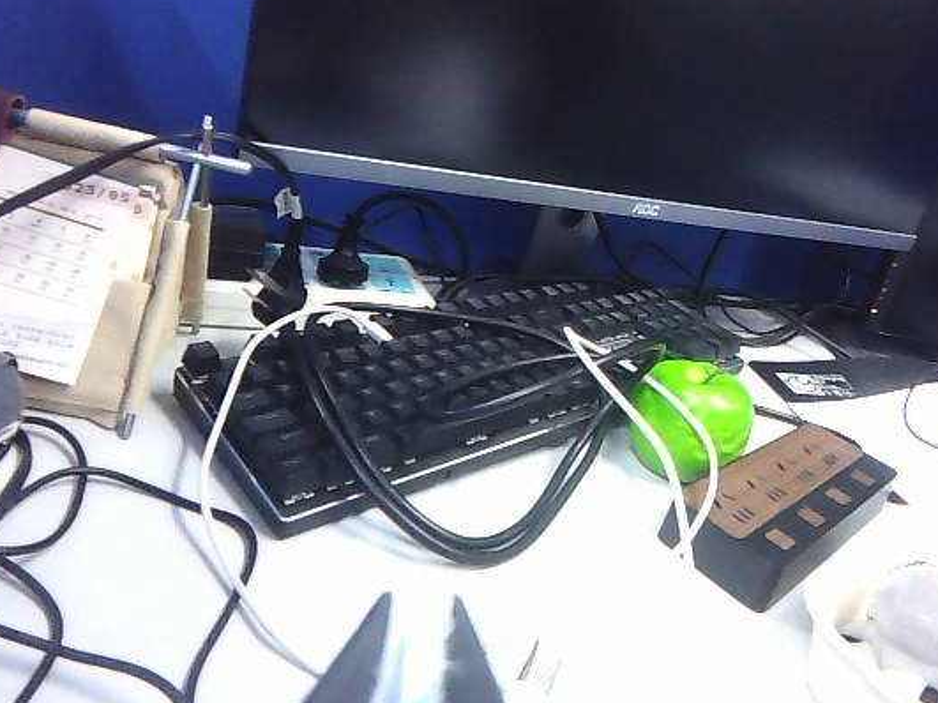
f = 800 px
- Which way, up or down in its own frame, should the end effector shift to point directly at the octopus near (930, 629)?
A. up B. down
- B.
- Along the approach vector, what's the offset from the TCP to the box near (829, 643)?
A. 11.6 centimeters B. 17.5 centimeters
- B.
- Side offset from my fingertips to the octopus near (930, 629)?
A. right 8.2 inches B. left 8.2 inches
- A.
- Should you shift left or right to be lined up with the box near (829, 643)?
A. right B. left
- A.
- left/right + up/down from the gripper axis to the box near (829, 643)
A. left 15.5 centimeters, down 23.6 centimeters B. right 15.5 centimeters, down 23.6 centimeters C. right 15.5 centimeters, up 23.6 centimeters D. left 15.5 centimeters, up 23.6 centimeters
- B.
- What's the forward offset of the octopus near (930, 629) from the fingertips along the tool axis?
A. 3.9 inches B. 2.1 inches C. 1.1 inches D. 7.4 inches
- D.
